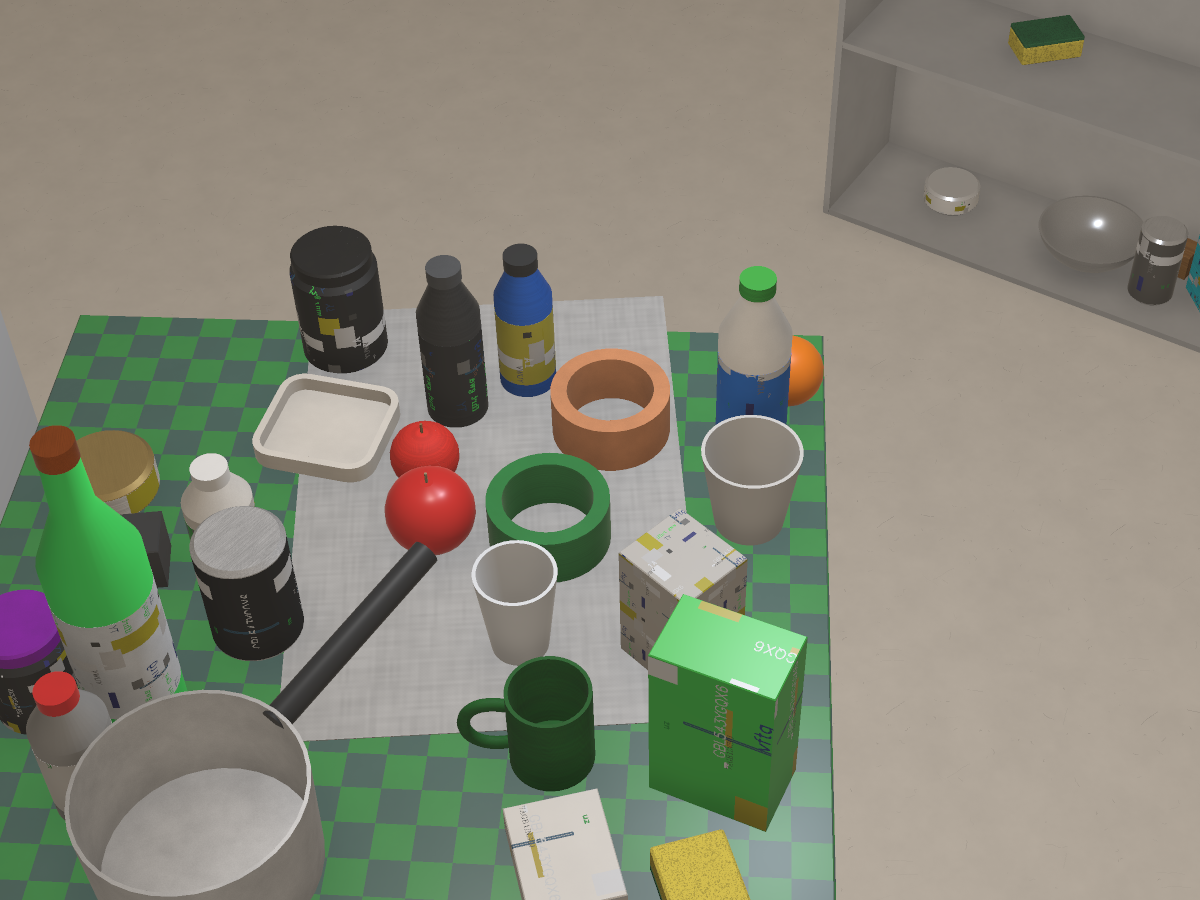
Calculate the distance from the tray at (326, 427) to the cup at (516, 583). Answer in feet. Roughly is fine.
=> 1
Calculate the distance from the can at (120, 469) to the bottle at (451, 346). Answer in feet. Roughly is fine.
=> 1
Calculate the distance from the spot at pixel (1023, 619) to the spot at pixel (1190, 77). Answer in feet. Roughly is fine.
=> 3
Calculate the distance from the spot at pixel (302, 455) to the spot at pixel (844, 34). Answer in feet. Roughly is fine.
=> 5
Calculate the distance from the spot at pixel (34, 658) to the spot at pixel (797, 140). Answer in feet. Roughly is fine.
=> 6
